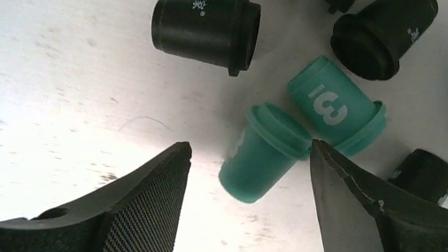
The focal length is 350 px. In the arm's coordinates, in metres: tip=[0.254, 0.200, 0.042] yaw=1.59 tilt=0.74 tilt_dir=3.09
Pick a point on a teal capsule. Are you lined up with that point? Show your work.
Teal capsule: at (258, 166)
Going straight down, the gripper lands at: (236, 142)
Error right in the image ≈ 0.010 m
Error up in the image ≈ -0.009 m
Image right, in the arm's axes = (cos(yaw), sin(yaw)) = (cos(1.59), sin(1.59)) = (-0.019, 1.000)
Image up, in the arm's axes = (-sin(yaw), cos(yaw)) = (-1.000, -0.019)
Move = error right × image right + error up × image up = 0.010 × (-0.019, 1.000) + (-0.009) × (-1.000, -0.019) = (0.009, 0.010) m
Goal = tip + move = (0.254, 0.200) + (0.009, 0.010) = (0.263, 0.210) m
Length of the move = √(0.009² + 0.010²) = 0.013 m
Lined up (within 0.02 m)? 0.013 < 0.02, so yes
